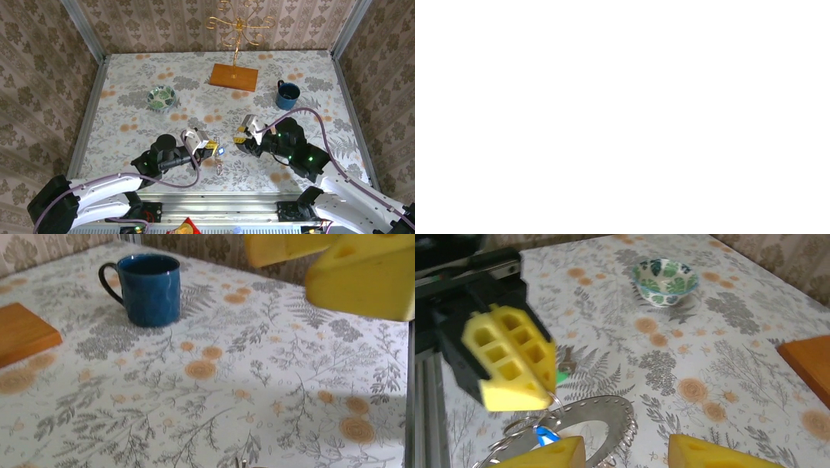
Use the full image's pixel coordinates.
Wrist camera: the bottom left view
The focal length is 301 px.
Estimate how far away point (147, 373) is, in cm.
38.0
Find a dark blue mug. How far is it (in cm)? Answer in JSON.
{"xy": [142, 289], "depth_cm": 41.0}
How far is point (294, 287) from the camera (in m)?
0.618
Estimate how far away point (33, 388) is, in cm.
34.3
